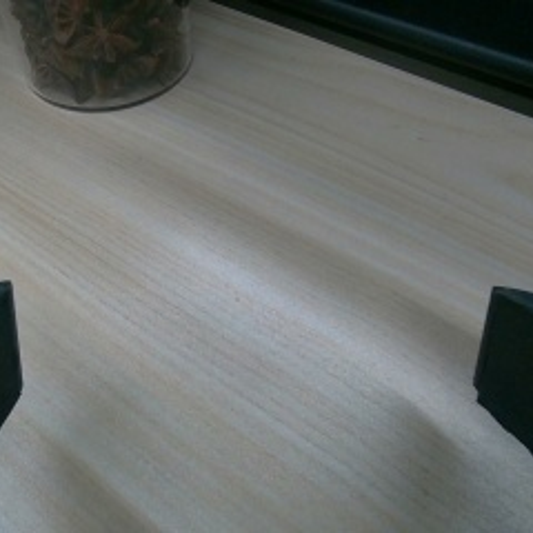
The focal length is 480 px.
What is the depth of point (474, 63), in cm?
16.1
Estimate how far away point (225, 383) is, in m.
0.111
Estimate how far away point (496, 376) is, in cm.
8.5
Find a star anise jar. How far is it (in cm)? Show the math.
Position in the image: (107, 49)
Edges: (25, 54), (189, 54)
Size in the image = 189 - 25 = 164 px
Real size ≈ 5.6 cm
Distance = focal length × real size / size in the image = 480 × 5.6 / 164 = 16.4 cm
